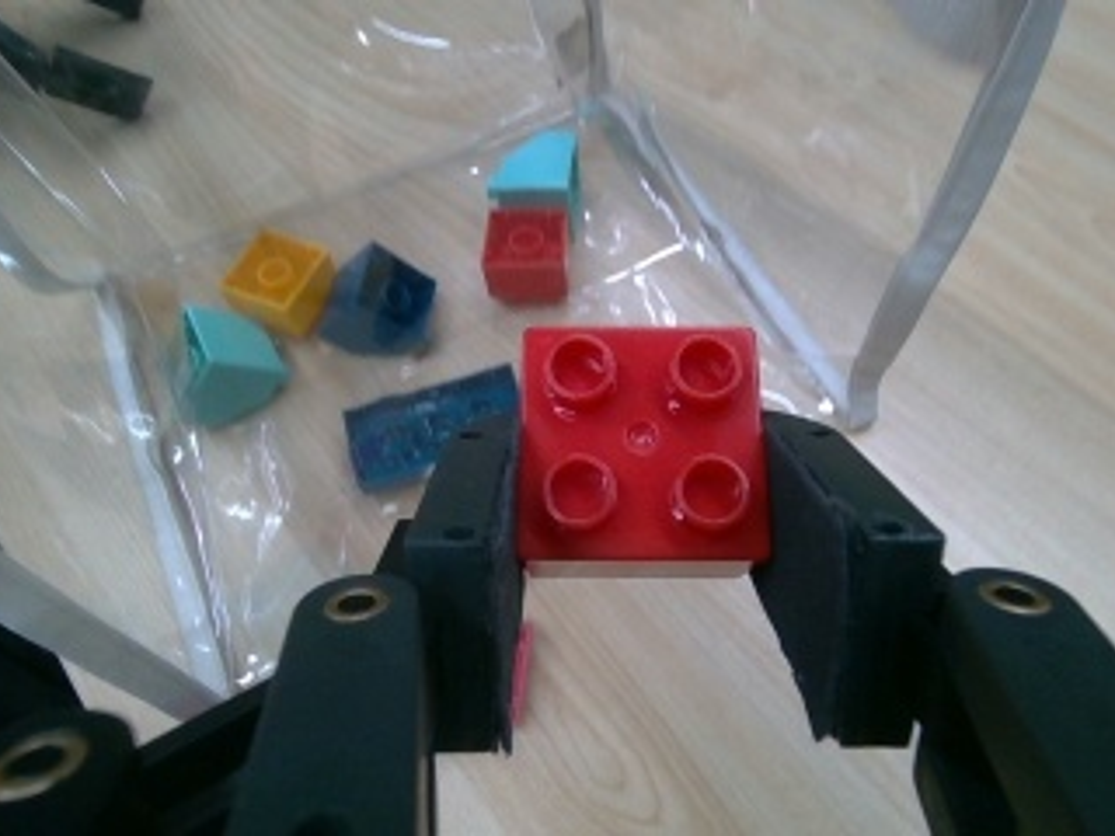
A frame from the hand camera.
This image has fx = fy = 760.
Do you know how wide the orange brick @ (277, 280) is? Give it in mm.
37 millimetres

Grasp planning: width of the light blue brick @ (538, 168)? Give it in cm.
3 centimetres

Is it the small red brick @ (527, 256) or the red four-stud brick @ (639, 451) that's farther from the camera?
the small red brick

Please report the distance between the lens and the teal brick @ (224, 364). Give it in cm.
27 centimetres

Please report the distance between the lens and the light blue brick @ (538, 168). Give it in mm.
297 millimetres

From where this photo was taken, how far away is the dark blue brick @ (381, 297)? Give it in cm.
29 centimetres

